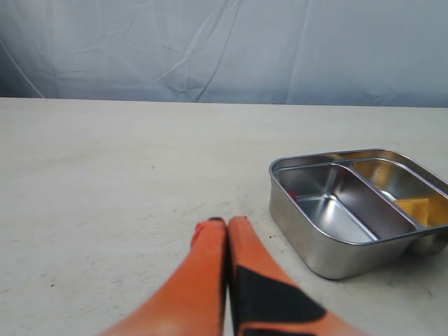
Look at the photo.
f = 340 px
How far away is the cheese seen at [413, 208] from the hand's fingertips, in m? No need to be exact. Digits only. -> 0.37
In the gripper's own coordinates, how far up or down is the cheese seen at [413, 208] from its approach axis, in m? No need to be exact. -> down 0.13
